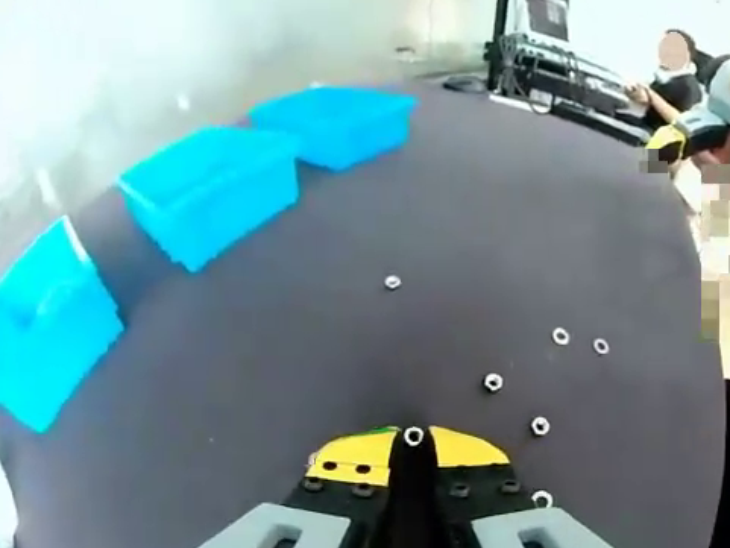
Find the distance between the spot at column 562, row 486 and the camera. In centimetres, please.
9.5 cm from the camera.

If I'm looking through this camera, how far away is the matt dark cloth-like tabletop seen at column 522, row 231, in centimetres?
About 22.2 cm from the camera.

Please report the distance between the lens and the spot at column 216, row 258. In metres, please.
0.220 m, roughly.

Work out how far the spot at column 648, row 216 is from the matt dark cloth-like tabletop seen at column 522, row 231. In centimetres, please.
My estimate is 18.8 cm.

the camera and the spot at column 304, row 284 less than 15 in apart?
yes

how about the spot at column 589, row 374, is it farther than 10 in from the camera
no

